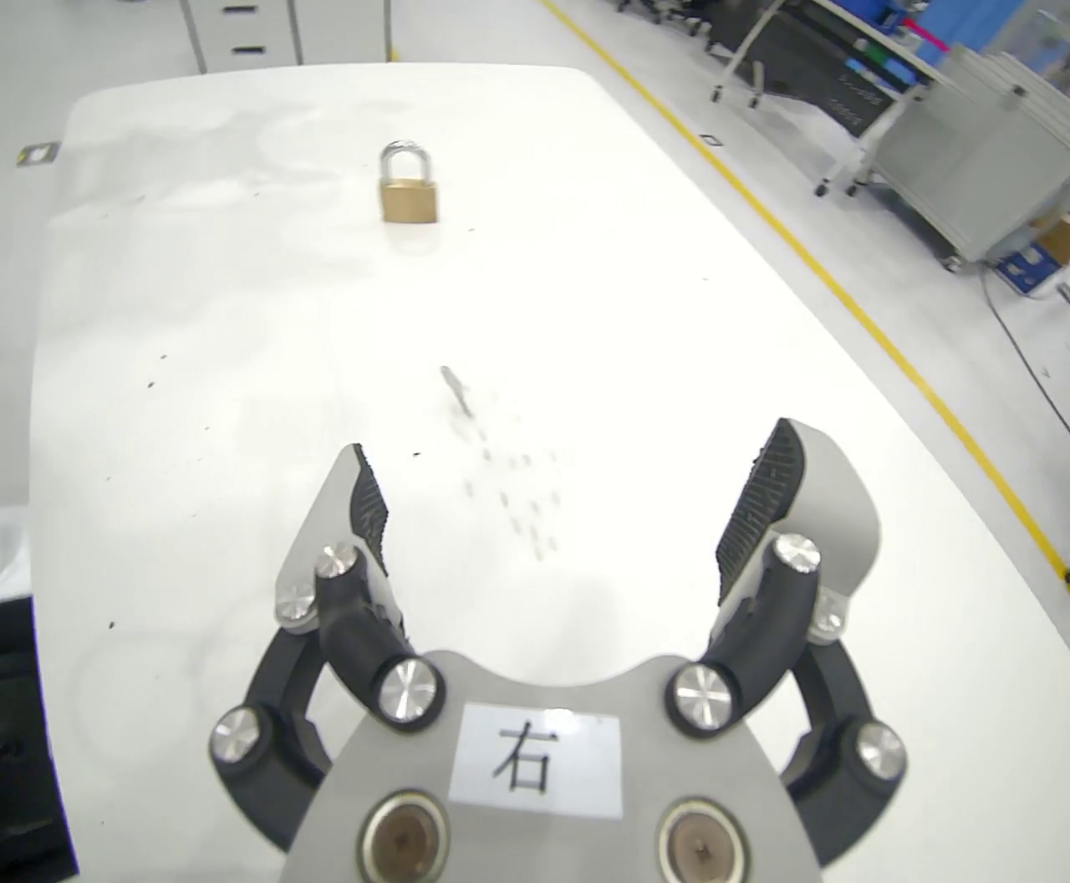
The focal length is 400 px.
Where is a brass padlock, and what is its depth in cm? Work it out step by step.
Location: (410, 201)
Edge pixels: (379, 181), (432, 181)
Size in pixels = 432 - 379 = 53 px
Real size ≈ 4.1 cm
Depth = focal length × real size / size in pixels = 400 × 4.1 / 53 = 30.9 cm
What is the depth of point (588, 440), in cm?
26.2
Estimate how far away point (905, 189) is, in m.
2.149
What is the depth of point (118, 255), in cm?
26.6
